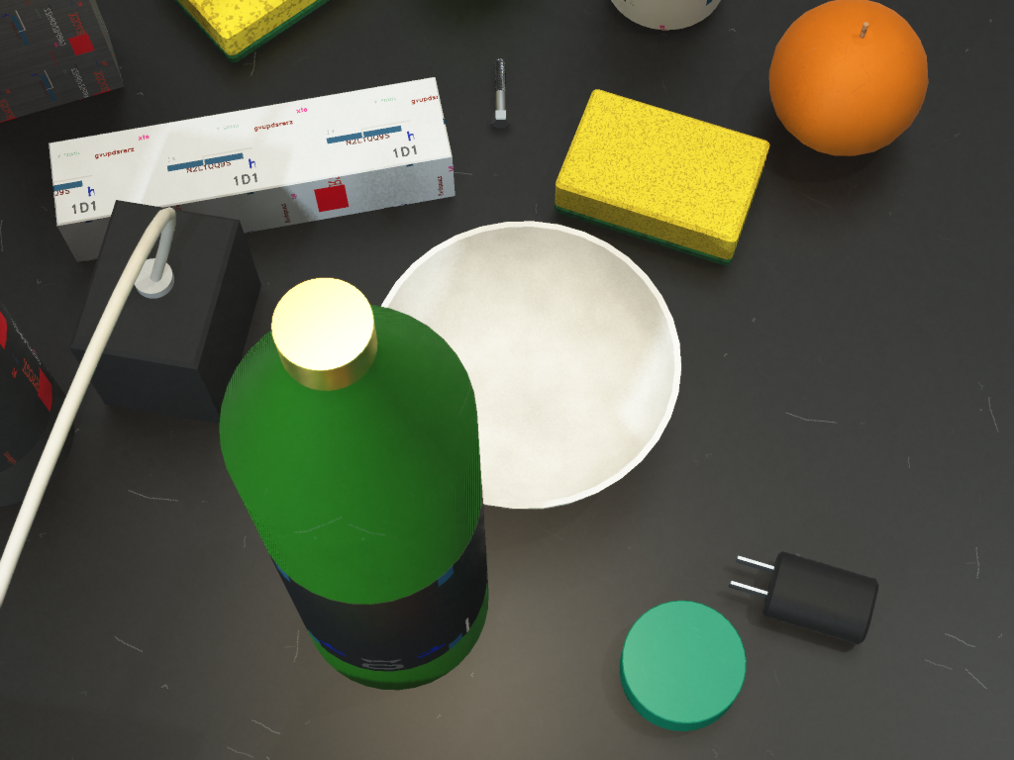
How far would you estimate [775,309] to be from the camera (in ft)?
2.685

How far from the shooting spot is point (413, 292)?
2.562ft

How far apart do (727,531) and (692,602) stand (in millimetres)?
49

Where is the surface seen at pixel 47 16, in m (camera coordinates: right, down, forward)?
(-0.229, -0.181, 0.800)

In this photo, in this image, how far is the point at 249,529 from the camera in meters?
0.775

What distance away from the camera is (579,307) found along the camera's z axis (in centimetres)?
80.3

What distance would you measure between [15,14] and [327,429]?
1.307 ft

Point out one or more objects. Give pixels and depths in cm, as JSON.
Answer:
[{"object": "sponge", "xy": [660, 176], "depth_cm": 81.5}, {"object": "bolt", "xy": [500, 111], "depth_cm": 85.4}]

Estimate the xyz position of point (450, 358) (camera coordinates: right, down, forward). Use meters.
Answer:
(-0.019, -0.007, 0.547)

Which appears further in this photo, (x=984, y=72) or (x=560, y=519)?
(x=984, y=72)

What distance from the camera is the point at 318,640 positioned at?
70.4cm

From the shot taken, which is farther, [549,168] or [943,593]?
[549,168]

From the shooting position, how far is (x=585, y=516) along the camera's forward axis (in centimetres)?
77.6

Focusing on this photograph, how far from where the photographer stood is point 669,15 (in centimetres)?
86.6

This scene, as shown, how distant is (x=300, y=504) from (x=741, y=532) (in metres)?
0.311

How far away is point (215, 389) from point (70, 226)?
4.54 inches

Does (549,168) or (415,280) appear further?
(549,168)

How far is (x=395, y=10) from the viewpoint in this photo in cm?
89.1
